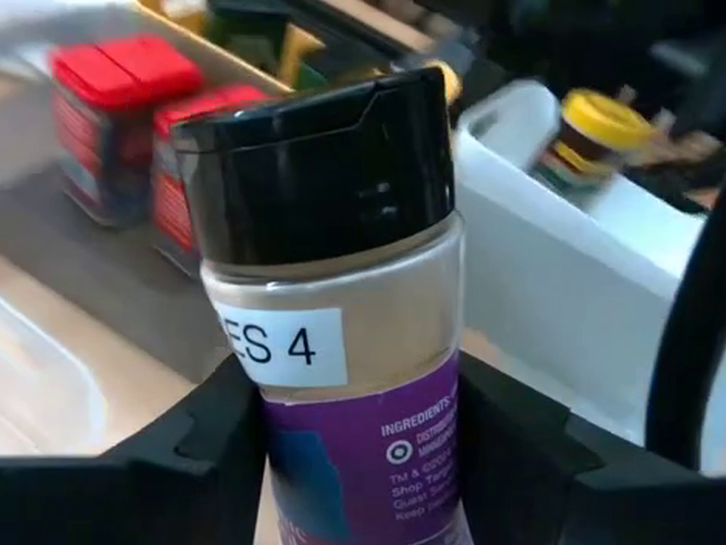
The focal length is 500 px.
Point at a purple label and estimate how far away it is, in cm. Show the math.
Location: (364, 465)
Edge pixels: (273, 469), (454, 458)
Apparent span = √((454 - 273)² + (469 - 458)²) = 181 px
True span ≈ 3.0 cm
Distance from the camera = focal length · true span / apparent span = 500 · 3.0 / 181 = 8.3 cm
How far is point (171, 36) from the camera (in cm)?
28.1
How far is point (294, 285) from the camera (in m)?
0.07
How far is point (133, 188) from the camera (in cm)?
27.0
